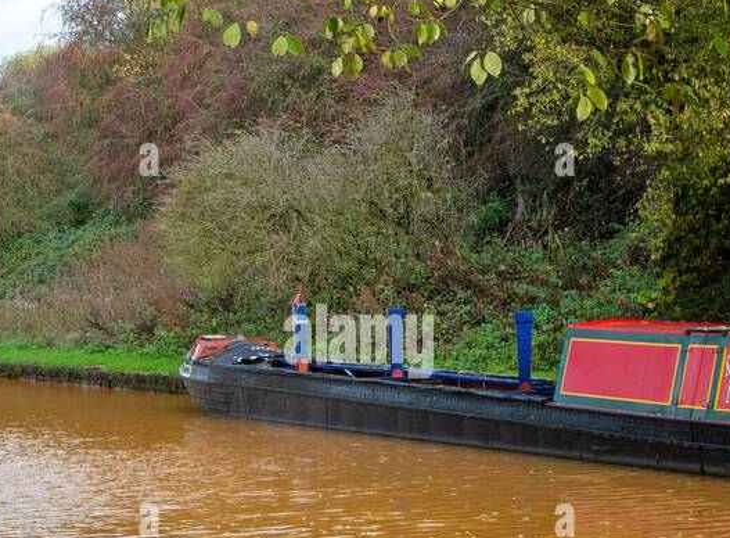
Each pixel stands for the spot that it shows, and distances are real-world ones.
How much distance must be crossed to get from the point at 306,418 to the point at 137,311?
40.0 feet

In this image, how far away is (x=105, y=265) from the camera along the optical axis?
1303 inches

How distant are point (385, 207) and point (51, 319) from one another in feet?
42.5

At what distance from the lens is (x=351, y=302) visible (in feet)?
78.6

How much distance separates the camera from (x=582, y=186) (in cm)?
2403

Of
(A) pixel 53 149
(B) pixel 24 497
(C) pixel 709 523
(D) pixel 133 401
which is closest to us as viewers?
(C) pixel 709 523

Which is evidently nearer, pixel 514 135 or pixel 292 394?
pixel 292 394

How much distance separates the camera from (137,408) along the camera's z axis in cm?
2245

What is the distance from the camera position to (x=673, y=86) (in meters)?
4.78

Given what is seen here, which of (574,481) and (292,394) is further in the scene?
(292,394)

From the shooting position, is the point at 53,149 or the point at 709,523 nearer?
the point at 709,523

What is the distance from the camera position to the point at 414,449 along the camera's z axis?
15750 mm

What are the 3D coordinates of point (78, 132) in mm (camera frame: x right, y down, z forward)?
(-9045, -4254, 41792)

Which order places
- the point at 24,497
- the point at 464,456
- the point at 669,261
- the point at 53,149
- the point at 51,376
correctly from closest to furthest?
the point at 24,497 → the point at 464,456 → the point at 669,261 → the point at 51,376 → the point at 53,149

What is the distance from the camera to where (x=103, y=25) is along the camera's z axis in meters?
42.5

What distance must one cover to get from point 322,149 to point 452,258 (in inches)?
190

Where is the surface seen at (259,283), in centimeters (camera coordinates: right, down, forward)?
(-208, 30, 2590)

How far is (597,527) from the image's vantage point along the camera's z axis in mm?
10379

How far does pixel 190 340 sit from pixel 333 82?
20.9 ft

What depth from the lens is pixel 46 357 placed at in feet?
101

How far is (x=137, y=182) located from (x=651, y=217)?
891 inches

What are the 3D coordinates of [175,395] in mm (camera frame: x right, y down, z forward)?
(-3563, 2381, 24368)

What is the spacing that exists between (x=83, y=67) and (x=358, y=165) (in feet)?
64.1
